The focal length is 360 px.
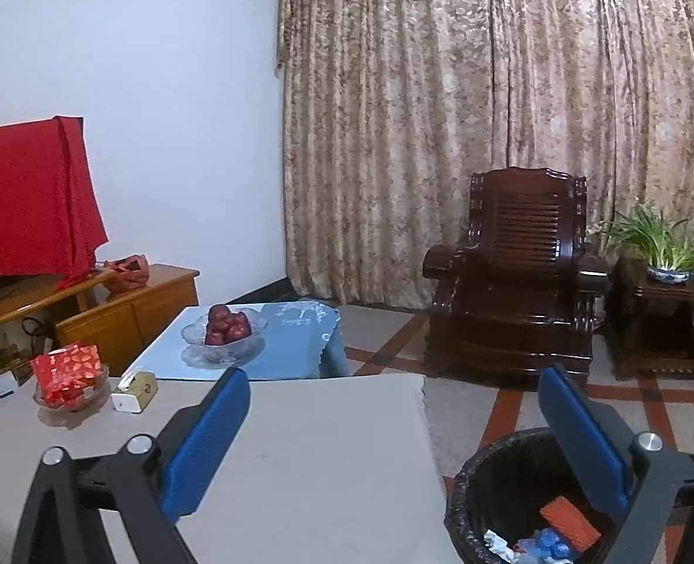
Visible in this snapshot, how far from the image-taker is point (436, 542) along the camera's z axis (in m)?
0.41

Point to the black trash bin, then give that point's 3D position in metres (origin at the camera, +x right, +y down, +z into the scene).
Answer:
[487,504], at (0.241, 0.414, 0.530)

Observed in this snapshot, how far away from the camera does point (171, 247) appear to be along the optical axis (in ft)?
6.76

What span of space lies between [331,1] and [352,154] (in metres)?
1.38

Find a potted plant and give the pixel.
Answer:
(669, 246)

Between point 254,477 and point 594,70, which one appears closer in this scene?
point 254,477

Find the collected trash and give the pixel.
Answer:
(546, 539)

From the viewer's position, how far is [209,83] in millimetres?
2078

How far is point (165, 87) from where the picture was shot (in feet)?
5.88

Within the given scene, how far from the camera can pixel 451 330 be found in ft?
5.27

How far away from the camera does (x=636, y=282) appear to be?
128.0cm

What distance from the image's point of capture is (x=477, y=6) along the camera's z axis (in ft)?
5.77

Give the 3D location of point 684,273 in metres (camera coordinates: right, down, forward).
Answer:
(1.578, -0.015, 1.137)

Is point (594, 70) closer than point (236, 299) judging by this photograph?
Yes

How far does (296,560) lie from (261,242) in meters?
2.56

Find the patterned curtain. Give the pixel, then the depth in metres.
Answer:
(569, 100), 1.665 metres

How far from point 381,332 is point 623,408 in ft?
4.95

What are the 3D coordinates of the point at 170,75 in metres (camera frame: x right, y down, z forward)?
(-1.167, -1.264, 1.800)

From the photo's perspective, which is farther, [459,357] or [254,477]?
[459,357]

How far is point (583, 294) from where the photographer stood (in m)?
1.31

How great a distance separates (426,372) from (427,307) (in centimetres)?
88.1
